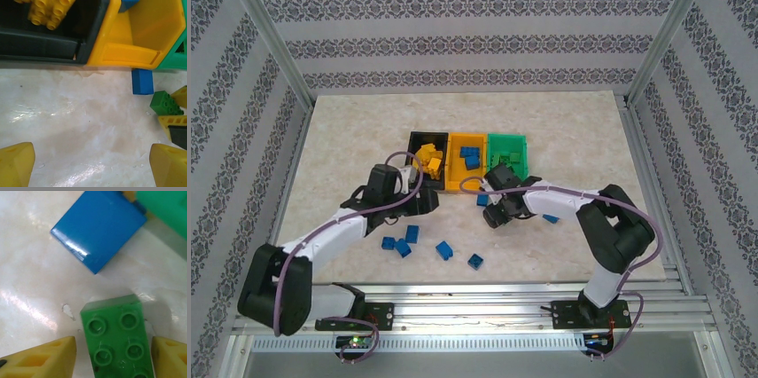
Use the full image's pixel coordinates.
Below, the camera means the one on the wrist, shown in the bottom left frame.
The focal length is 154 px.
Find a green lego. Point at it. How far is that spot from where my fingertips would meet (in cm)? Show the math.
Where the fingertips would meet: at (114, 343), depth ≈ 9.3 cm
Green lego: at (115, 341), depth ≈ 7.7 cm
Ahead = object depth - fingertip depth = 7.7 - 9.3 = -1.6 cm
Right of the fingertips ≈ 0.0 cm
Down from the fingertips ≈ -0.8 cm
Distance = sqrt(ahead^2 + right^2 + down^2) = sqrt((-1.6)^2 + 0.0^2 + (-0.8)^2) = 1.8 cm
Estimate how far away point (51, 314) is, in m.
0.097
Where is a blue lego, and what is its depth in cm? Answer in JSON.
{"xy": [99, 230], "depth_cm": 7.6}
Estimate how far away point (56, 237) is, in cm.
7.7
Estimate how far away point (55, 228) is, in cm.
7.6
